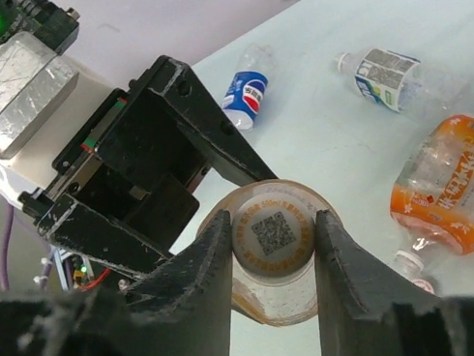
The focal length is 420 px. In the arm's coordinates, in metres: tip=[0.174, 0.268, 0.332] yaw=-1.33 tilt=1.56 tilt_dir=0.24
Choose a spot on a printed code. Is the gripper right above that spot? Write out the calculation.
Printed code: pixel (272, 229)
Spot straight below the gripper: (275, 219)
Offset right in the image ≈ 0.001 m
Offset up in the image ≈ -0.009 m
Image right, in the arm's axes = (cos(yaw), sin(yaw)) = (cos(-1.33), sin(-1.33)) = (0.238, -0.971)
Image up, in the arm's axes = (-sin(yaw), cos(yaw)) = (0.971, 0.238)
Move = offset right × image right + offset up × image up = 0.001 × (0.238, -0.971) + (-0.009) × (0.971, 0.238) = (-0.009, -0.003) m
New position = tip + move = (0.174, 0.268) + (-0.009, -0.003) = (0.165, 0.265) m
Length of the move = √((-0.009)² + (-0.003)²) = 0.009 m
Lined up (within 0.02 m)? 0.009 < 0.02, so yes
